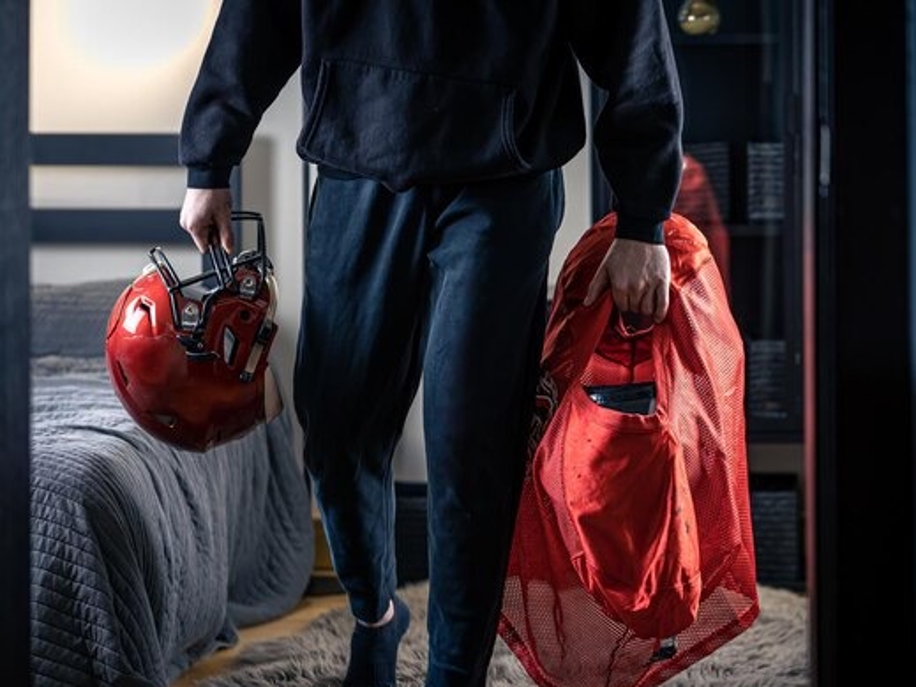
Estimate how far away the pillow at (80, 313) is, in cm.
298.8
